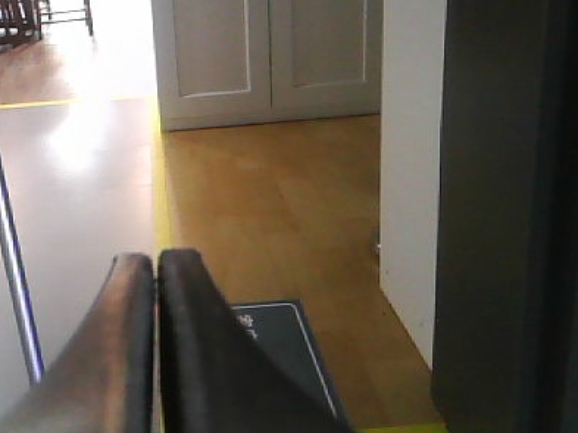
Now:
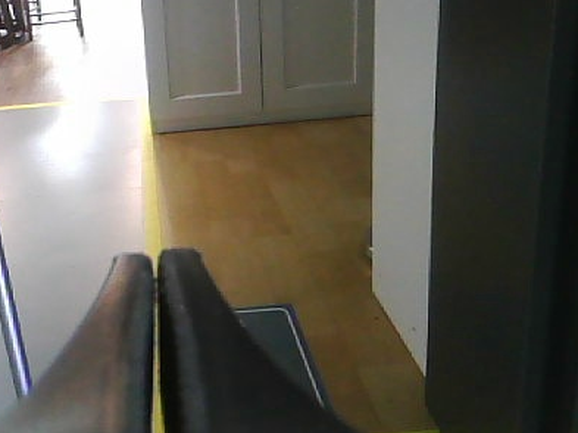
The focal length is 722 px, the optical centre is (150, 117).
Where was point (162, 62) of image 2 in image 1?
[171, 60]
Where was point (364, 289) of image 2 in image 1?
[371, 285]
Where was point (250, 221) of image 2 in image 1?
[259, 218]
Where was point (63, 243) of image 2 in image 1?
[73, 239]
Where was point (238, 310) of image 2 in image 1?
[247, 305]
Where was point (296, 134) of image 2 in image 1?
[305, 132]
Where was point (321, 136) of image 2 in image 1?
[330, 134]
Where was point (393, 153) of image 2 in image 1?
[401, 150]
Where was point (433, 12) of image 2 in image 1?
[441, 10]
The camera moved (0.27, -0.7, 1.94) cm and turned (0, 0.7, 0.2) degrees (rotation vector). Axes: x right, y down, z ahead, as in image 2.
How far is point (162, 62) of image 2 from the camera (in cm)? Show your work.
Same point in image 1: (171, 60)
Lens distortion: small
Corrected for the turn = (171, 60) rotated by (0, -0.7, -0.2) degrees = (162, 60)
Parallax in y = 60 − 62 = -2 px, too small to triangulate
Depth ≈ 299.1 cm
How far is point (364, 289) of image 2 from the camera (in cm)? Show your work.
Same point in image 1: (371, 285)
Lens distortion: small
Corrected for the turn = (371, 285) rotated by (0, -0.7, -0.2) degrees = (362, 284)
Parallax in y = 284 − 289 = -5 px, too small to triangulate
Depth ≈ 180.2 cm
